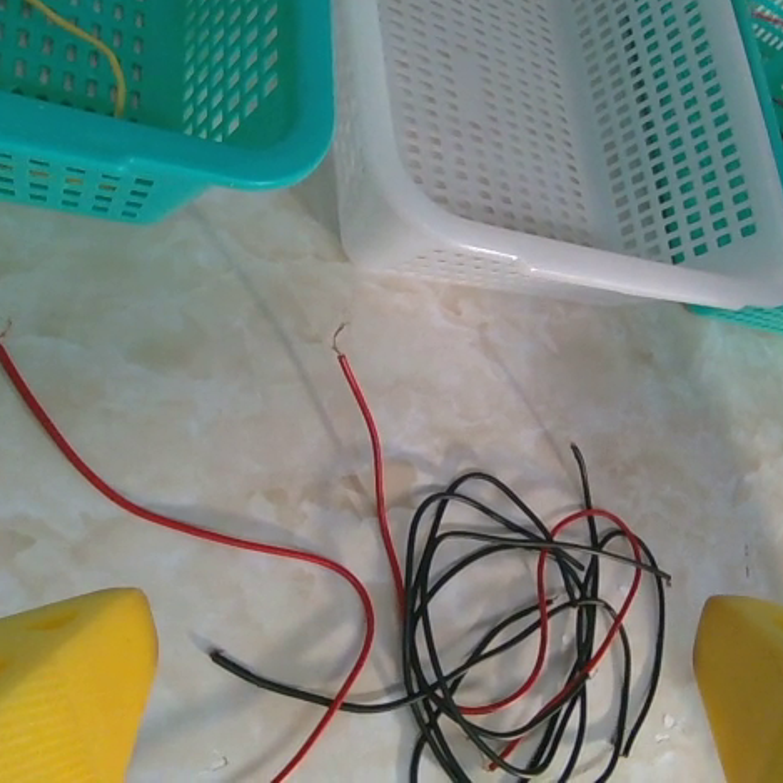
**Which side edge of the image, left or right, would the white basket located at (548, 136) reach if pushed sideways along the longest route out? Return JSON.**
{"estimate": "left"}

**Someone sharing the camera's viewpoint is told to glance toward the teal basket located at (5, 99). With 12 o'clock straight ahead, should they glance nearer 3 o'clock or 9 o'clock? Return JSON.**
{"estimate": "9 o'clock"}

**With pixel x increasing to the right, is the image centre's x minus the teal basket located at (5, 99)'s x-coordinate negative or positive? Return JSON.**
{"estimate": "positive"}

